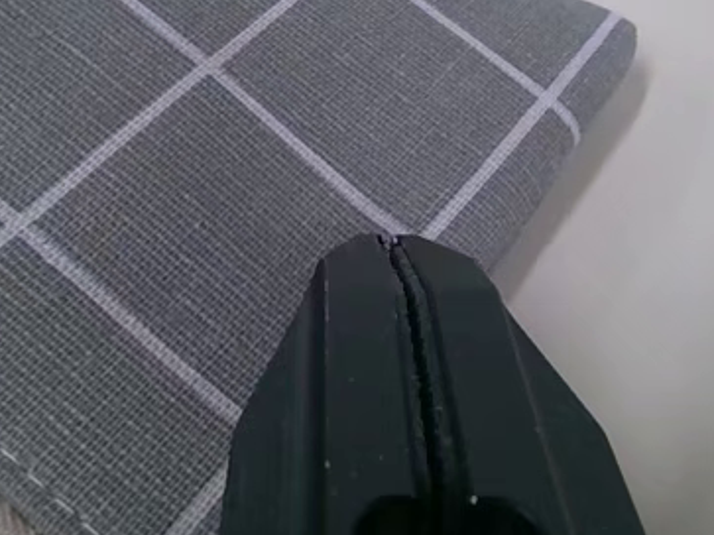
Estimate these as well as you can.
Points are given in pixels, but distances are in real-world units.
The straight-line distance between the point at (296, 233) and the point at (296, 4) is 1.7in.
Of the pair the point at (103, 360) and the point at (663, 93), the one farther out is the point at (663, 93).
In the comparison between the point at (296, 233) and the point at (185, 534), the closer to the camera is the point at (185, 534).
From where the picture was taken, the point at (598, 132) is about 5.6in away.
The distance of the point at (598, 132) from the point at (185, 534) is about 4.0in.
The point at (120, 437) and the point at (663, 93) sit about 4.7in from each other.
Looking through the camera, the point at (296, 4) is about 5.0in away.
